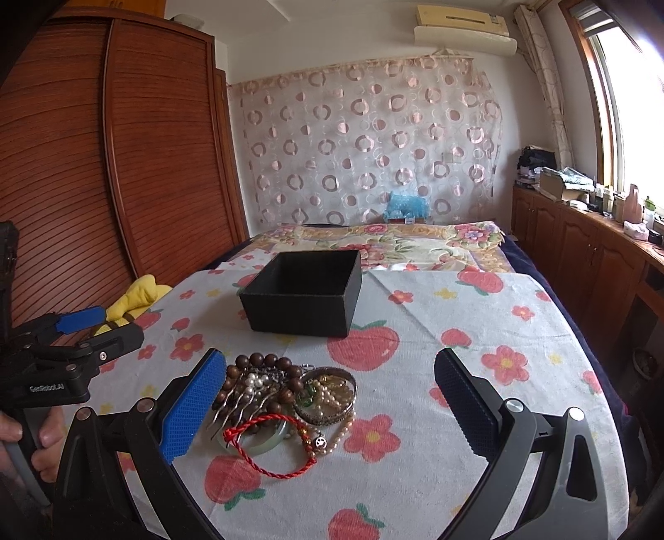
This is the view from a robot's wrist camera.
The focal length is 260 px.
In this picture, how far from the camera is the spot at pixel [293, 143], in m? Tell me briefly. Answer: It's 2.0 m away.
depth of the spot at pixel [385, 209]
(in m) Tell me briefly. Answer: Close to 2.1 m.
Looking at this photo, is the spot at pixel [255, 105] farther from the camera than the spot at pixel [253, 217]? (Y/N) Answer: N
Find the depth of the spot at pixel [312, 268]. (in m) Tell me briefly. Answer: Approximately 0.4 m.
